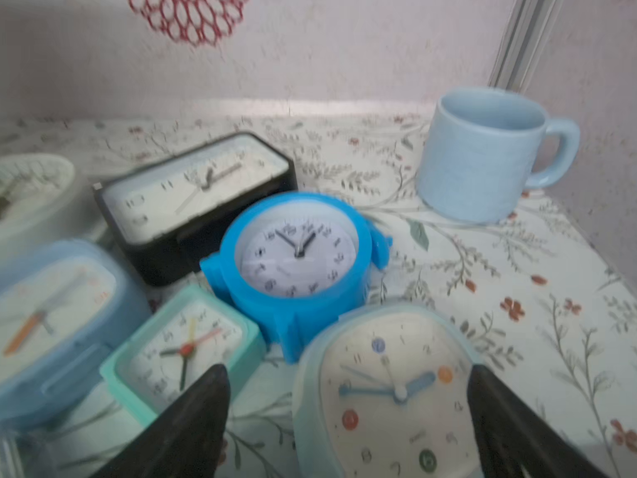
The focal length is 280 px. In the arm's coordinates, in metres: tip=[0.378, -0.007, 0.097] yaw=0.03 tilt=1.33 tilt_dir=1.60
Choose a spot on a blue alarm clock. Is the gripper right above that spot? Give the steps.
Blue alarm clock: at (301, 246)
Where the gripper would land: (350, 434)
Error right in the image ~ -0.038 m
Error up in the image ~ 0.108 m
Image right, in the arm's axes = (cos(yaw), sin(yaw)) = (cos(0.03), sin(0.03)) = (1.000, 0.030)
Image up, in the arm's axes = (-sin(yaw), cos(yaw)) = (-0.030, 1.000)
Move = error right * image right + error up * image up = -0.038 * (1.000, 0.030) + 0.108 * (-0.030, 1.000) = (-0.041, 0.107) m
Goal = tip + move = (0.378, -0.007) + (-0.041, 0.107) = (0.337, 0.100) m
Length of the move = sqrt((-0.041)**2 + 0.107**2) = 0.115 m
Lined up (within 0.02 m)? 0.115 >= 0.02, so no
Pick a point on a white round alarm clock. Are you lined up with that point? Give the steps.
White round alarm clock: at (24, 203)
Where the gripper would land: (350, 434)
Error right in the image ~ -0.250 m
Error up in the image ~ 0.129 m
Image right, in the arm's axes = (cos(yaw), sin(yaw)) = (cos(0.03), sin(0.03)) = (1.000, 0.030)
Image up, in the arm's axes = (-sin(yaw), cos(yaw)) = (-0.030, 1.000)
Move = error right * image right + error up * image up = -0.250 * (1.000, 0.030) + 0.129 * (-0.030, 1.000) = (-0.254, 0.121) m
Goal = tip + move = (0.378, -0.007) + (-0.254, 0.121) = (0.124, 0.114) m
Length of the move = sqrt((-0.254)**2 + 0.121**2) = 0.281 m
Lined up (within 0.02 m)? 0.281 >= 0.02, so no
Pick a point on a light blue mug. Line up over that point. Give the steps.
Light blue mug: at (467, 173)
Where the gripper would land: (350, 434)
Error right in the image ~ 0.098 m
Error up in the image ~ 0.166 m
Image right, in the arm's axes = (cos(yaw), sin(yaw)) = (cos(0.03), sin(0.03)) = (1.000, 0.030)
Image up, in the arm's axes = (-sin(yaw), cos(yaw)) = (-0.030, 1.000)
Move = error right * image right + error up * image up = 0.098 * (1.000, 0.030) + 0.166 * (-0.030, 1.000) = (0.093, 0.169) m
Goal = tip + move = (0.378, -0.007) + (0.093, 0.169) = (0.471, 0.162) m
Length of the move = sqrt(0.093**2 + 0.169**2) = 0.193 m
Already lined up (within 0.02 m)? 0.193 >= 0.02, so no
